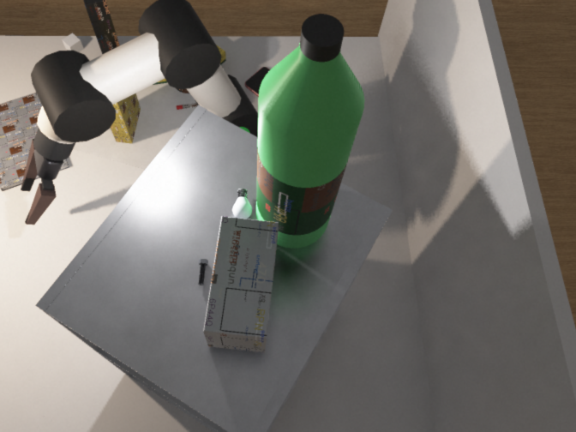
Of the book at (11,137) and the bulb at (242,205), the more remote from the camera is the book.
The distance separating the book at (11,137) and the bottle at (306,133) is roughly 1.0 metres.
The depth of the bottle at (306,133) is 0.4 metres.
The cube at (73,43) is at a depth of 1.3 metres.
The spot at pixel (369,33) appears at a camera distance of 2.6 metres.
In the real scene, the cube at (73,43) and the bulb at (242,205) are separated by 0.9 metres, point to point.
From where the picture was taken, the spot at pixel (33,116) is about 1.3 metres away.
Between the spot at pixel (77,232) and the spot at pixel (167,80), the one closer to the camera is the spot at pixel (167,80).
